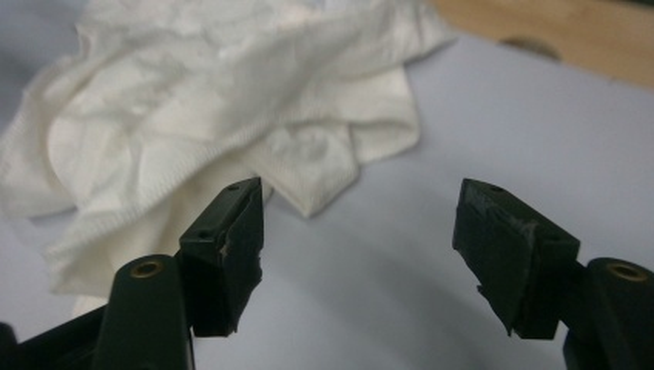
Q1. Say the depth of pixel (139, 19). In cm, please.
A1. 27 centimeters from the camera.

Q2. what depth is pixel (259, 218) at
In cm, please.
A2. Roughly 10 centimeters.

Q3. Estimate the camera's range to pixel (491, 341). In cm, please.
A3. That's 14 centimeters.

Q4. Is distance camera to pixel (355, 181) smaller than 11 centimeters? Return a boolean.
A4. false

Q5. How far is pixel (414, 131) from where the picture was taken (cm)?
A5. It's roughly 19 centimeters from the lens.

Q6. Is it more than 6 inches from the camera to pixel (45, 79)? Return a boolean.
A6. true

